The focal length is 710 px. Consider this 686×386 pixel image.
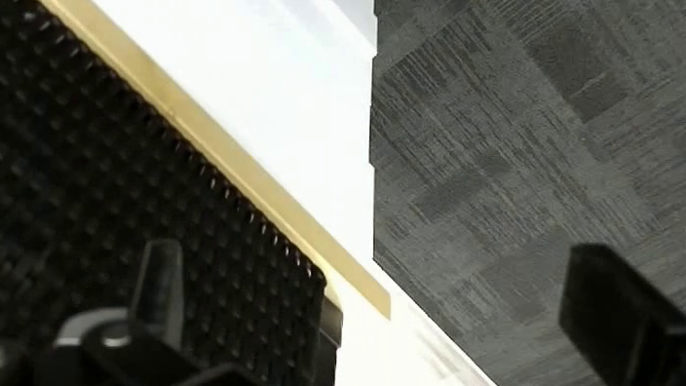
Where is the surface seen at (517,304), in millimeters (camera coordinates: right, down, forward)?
(368, 240, 1603)

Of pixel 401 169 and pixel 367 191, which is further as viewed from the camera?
pixel 401 169

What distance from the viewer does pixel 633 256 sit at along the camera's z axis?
60.48 inches

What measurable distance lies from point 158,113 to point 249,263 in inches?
3.96

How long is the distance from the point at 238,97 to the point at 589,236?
1.14 meters

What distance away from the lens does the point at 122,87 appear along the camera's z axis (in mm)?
387

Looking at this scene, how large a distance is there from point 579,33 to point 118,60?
105.2 cm

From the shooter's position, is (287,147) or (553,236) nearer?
(287,147)

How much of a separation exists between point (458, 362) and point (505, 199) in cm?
44.6

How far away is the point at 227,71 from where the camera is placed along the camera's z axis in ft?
1.82

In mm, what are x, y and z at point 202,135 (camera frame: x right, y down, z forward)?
(-91, -37, 455)

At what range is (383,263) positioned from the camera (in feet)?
5.11

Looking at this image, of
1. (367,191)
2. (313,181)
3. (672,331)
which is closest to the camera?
(672,331)

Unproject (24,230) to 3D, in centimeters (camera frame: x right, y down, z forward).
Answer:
(-12.9, 1.5, 27.7)

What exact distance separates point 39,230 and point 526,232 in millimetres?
1327

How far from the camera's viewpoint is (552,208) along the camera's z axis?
1484 millimetres

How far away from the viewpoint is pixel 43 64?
342mm

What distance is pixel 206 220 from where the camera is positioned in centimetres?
38.2

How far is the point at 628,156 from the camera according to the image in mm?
1426

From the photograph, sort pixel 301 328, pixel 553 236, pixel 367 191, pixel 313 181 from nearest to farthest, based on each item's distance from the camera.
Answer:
pixel 301 328, pixel 313 181, pixel 367 191, pixel 553 236

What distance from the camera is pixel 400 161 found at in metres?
1.44

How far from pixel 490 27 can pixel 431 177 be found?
31.2 cm
